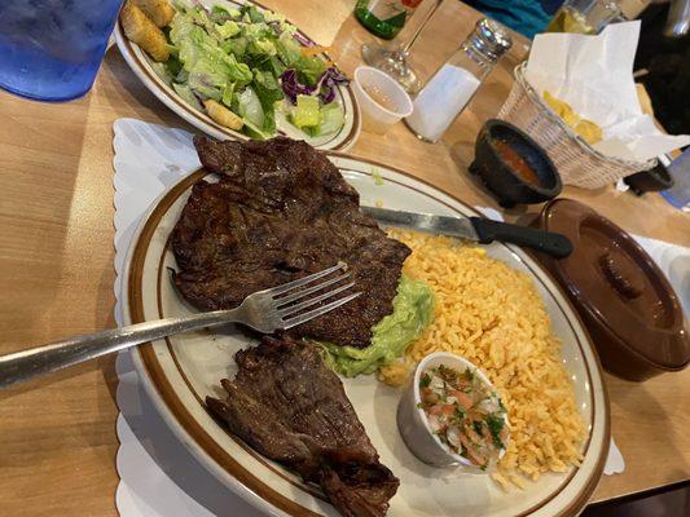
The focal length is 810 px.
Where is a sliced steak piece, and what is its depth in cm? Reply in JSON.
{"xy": [282, 235], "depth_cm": 45.2}
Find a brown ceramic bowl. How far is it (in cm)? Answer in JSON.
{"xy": [618, 294], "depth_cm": 58.8}
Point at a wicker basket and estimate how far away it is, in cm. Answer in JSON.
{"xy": [563, 140], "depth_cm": 68.4}
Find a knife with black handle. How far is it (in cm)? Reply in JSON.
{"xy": [475, 230], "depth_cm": 56.3}
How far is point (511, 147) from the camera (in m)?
0.674
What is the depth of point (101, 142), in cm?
48.2
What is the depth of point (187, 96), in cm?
51.9
